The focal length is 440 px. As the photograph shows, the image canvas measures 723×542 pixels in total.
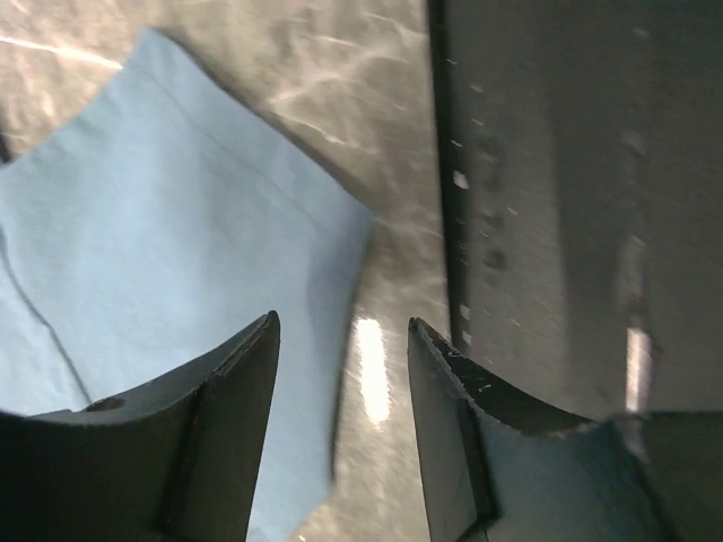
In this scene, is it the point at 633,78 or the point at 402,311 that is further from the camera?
the point at 402,311

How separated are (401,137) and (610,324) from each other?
0.106 meters

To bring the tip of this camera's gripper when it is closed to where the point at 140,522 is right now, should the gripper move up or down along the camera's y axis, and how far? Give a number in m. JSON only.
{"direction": "down", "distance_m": 0.018}

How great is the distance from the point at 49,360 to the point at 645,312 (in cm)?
27.9

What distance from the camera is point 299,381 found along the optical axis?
8.01 inches

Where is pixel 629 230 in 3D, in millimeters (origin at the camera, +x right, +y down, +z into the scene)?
(96, -15, 156)

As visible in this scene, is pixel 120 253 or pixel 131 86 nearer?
pixel 131 86

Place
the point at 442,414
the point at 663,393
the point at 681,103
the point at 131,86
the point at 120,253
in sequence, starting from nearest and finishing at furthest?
the point at 442,414, the point at 681,103, the point at 663,393, the point at 131,86, the point at 120,253

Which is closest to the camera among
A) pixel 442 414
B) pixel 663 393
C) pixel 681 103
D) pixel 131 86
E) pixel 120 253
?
pixel 442 414

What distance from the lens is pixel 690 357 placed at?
16.1 cm

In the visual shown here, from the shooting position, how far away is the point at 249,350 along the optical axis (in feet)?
0.364

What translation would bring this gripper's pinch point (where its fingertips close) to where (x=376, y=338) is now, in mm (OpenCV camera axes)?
(13, 10, 41)

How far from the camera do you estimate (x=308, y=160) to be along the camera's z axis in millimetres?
178

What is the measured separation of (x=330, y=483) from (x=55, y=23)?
0.240 metres

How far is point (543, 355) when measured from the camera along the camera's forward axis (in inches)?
6.87

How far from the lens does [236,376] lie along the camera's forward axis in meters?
0.100

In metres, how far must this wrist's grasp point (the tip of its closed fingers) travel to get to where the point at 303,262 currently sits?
0.049

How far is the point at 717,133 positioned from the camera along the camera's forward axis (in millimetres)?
143

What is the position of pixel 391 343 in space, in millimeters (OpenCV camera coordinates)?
(14, 30, 190)

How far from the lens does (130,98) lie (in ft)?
0.614

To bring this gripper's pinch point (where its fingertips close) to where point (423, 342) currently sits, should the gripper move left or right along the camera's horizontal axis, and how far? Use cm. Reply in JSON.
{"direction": "right", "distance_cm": 2.3}

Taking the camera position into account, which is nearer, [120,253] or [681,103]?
[681,103]

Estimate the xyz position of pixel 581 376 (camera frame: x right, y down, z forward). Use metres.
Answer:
(0.087, 0.040, 0.172)

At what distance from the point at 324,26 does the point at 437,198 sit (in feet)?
0.253

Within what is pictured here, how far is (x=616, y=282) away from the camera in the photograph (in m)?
0.161
